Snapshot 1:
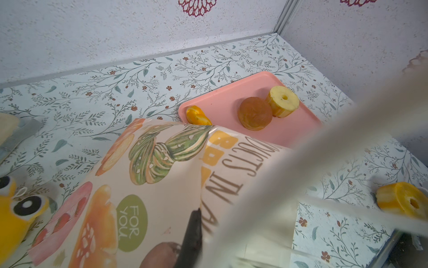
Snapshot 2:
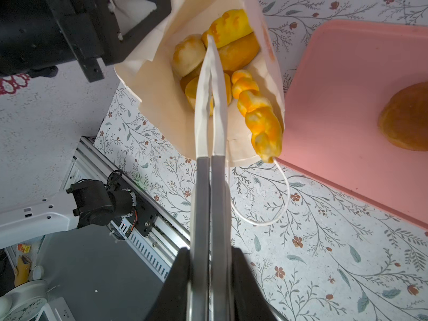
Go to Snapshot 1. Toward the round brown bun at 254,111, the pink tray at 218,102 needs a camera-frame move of 0.090 metres to the right, 0.030 metres down and 0.051 metres back.
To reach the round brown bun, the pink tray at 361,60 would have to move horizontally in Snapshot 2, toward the left.
